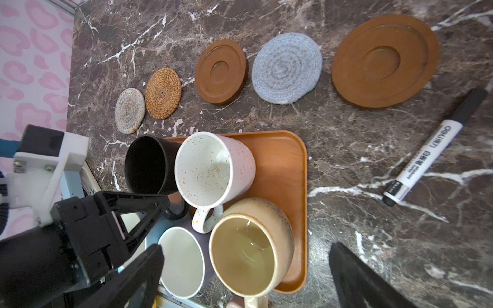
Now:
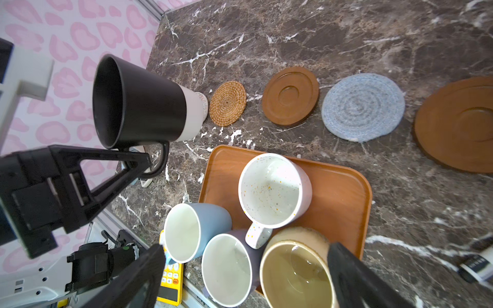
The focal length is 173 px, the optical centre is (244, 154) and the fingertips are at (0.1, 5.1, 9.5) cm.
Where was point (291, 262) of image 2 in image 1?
[248, 235]
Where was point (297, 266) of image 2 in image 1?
[255, 238]
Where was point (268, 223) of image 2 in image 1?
[210, 203]
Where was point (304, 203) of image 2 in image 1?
[245, 175]
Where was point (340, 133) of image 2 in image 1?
[271, 98]
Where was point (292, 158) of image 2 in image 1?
[232, 134]
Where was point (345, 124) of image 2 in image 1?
[275, 89]
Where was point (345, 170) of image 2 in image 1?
[281, 134]
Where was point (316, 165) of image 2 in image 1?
[255, 135]
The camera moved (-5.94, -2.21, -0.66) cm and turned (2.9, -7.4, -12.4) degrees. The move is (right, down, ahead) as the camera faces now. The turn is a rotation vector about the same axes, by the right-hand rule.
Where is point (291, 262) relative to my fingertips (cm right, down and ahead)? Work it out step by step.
Match in image 1: (248, 235)
Lens distortion: small
Corrected for the turn = (248, 235) rotated by (-2.9, 7.4, 12.4) degrees = (252, 248)
Parallax in x = 252 - 291 = -39 px
Pixels from centre = 252 - 244 = 8 px
Depth = (focal length * move right - pixels from centre * move ahead) / parallax = (173 * (-5.94) - 8 * (-0.66)) / (-39) = (-1027.62 - (-5.28)) / (-39) = -1022.34 / (-39) = 26.2 cm
Right of the camera: about 7.1 cm
Down from the camera: about 15.2 cm
From the fingertips = (right, down, depth) - fingertips = (7.1, 15.2, 26.2) - (0.1, 5.1, 9.5) = (7.0, 10.1, 16.7) cm
Would closing now pinch that exact spot? no
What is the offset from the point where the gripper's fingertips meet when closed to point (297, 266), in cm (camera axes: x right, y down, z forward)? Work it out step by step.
Match in image 1: (255, 238)
Lens distortion: small
Corrected for the turn = (255, 238) rotated by (-2.9, 7.4, 12.4) degrees = (258, 253)
Parallax in x = 258 - 297 = -39 px
Pixels from centre = 258 - 244 = 14 px
Depth = (focal length * move right - pixels from centre * move ahead) / parallax = (173 * (-5.94) - 14 * (-0.66)) / (-39) = (-1027.62 - (-9.24)) / (-39) = -1018.38 / (-39) = 26.1 cm
Right of the camera: about 8.1 cm
Down from the camera: about 15.8 cm
From the fingertips = (right, down, depth) - fingertips = (8.1, 15.8, 26.1) - (0.1, 5.1, 9.5) = (8.0, 10.7, 16.6) cm
Would closing now pinch that exact spot? no
